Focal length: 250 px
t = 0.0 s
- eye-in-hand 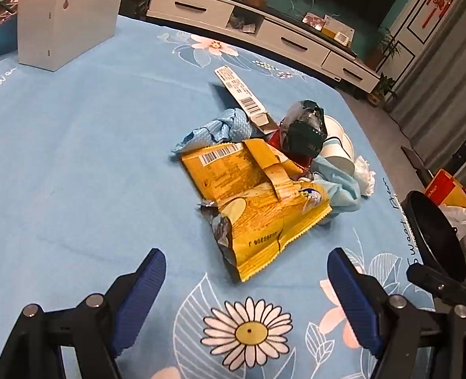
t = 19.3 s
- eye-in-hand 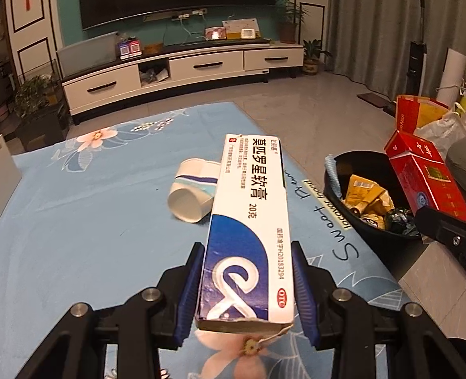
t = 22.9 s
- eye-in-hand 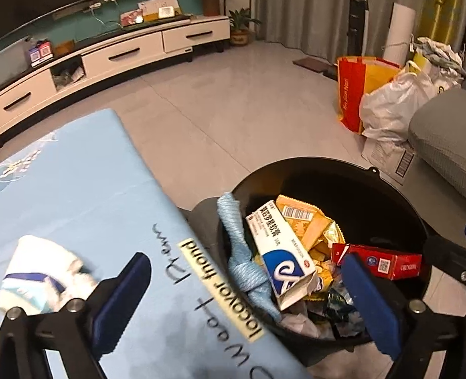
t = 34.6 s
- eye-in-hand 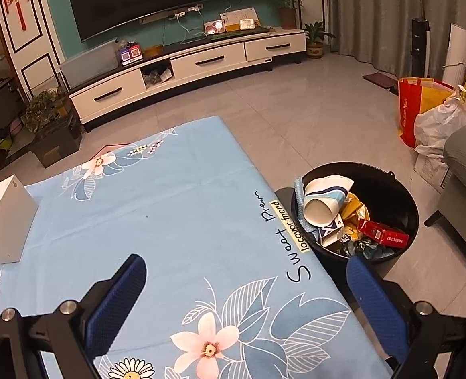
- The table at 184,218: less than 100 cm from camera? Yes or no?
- yes
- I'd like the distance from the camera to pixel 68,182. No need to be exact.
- Roughly 56 cm from the viewpoint.
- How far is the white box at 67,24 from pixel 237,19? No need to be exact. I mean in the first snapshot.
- Somewhere around 168 cm.
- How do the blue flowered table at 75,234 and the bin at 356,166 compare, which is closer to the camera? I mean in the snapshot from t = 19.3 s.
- The blue flowered table is in front.
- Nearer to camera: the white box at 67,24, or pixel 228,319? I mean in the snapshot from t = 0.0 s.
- Going with pixel 228,319.
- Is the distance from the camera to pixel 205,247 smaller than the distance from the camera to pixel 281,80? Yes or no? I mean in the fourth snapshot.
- yes
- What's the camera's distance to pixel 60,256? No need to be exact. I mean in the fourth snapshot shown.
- It's about 39 cm away.
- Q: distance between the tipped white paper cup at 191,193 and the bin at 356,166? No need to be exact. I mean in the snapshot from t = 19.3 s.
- It comes to 32 cm.
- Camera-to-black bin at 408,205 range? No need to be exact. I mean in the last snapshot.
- 35 cm.
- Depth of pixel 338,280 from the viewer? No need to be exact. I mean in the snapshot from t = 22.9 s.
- It's about 22 cm away.
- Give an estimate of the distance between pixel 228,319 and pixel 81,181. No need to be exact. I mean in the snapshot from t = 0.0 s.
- The distance is about 17 cm.
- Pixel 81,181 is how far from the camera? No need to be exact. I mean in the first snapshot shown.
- 19 cm or so.
